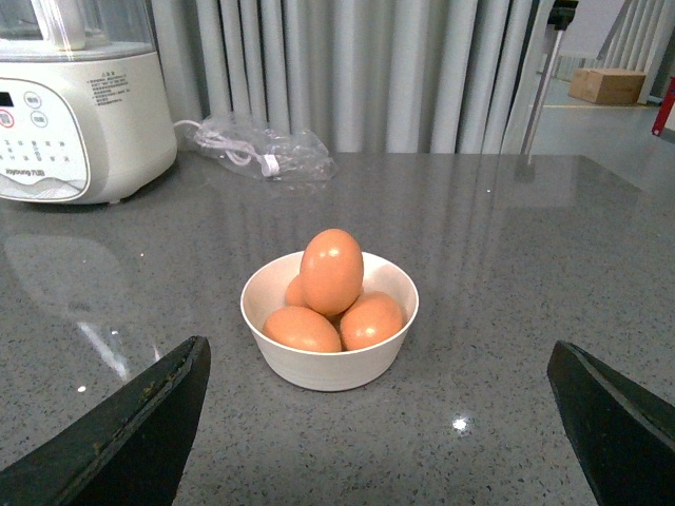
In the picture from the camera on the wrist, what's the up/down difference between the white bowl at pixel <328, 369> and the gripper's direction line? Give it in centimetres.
11.1cm down

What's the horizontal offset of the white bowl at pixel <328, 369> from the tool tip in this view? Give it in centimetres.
1.4cm to the left

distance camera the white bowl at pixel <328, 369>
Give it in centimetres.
roughly 24.8cm

